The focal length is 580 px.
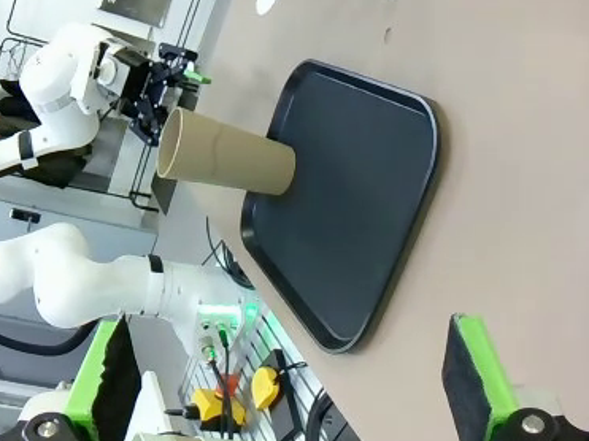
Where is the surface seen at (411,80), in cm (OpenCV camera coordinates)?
(11.6, -13.6, 54.1)

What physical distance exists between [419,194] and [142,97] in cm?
49.6

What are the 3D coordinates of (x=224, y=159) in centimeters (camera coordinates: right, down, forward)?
(-8.1, -7.0, 65.8)

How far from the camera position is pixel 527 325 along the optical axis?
37.7 cm

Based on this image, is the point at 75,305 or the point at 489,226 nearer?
the point at 489,226

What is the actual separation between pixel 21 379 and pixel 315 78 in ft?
17.224

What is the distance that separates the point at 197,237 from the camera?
11.951 ft

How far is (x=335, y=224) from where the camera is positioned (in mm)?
612

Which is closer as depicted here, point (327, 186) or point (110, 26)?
point (327, 186)

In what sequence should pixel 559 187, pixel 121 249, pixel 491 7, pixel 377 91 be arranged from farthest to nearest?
pixel 121 249, pixel 377 91, pixel 491 7, pixel 559 187

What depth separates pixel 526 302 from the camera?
381 mm

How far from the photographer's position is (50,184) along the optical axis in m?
4.102

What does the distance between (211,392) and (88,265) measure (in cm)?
32.6

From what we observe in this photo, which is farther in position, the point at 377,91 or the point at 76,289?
the point at 76,289

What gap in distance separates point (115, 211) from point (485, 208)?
4250 millimetres

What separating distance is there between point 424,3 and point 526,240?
27.7 centimetres

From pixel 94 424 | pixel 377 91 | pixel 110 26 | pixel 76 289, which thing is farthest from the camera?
pixel 110 26

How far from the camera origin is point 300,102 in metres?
0.733

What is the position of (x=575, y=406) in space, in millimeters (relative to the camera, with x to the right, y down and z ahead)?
(180, 122, 326)

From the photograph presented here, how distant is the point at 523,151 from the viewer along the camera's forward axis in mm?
409

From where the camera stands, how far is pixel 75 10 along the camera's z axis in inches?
150.51

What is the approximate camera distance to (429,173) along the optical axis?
0.477 meters

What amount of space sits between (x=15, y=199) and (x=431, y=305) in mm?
4201
